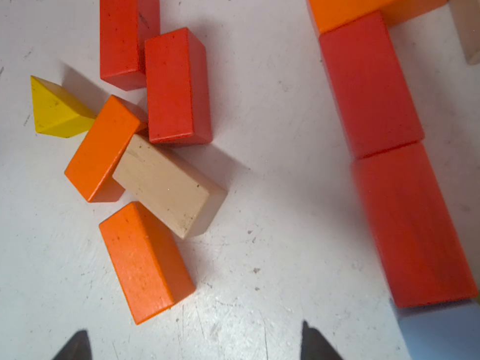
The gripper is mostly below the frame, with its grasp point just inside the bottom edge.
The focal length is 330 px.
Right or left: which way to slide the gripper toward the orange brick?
left
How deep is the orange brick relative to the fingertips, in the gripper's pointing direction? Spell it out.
thirteen centimetres
